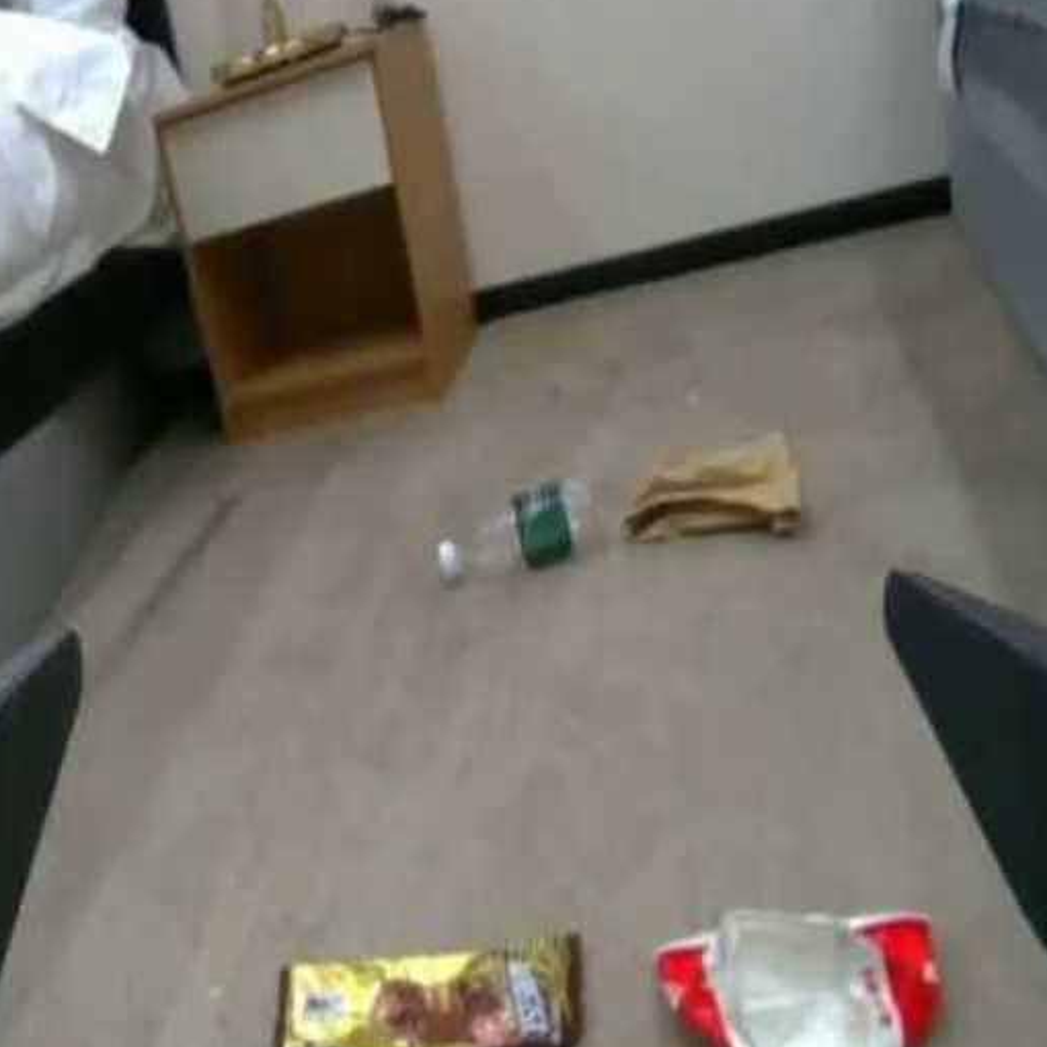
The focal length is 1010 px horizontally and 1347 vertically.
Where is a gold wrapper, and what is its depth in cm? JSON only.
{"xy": [430, 1009], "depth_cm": 66.7}
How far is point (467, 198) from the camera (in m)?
1.877
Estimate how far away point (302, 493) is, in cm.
149.9
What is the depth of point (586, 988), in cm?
66.2
